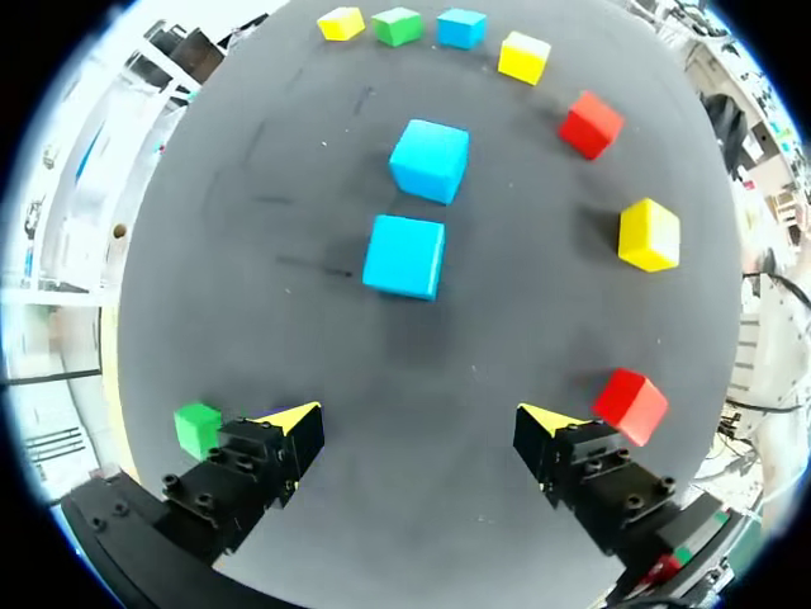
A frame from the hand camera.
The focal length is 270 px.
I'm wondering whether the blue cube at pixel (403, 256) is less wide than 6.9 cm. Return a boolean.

True

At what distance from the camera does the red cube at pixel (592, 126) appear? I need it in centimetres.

10.0 cm.

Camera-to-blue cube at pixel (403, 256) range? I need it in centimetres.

10.6 cm.

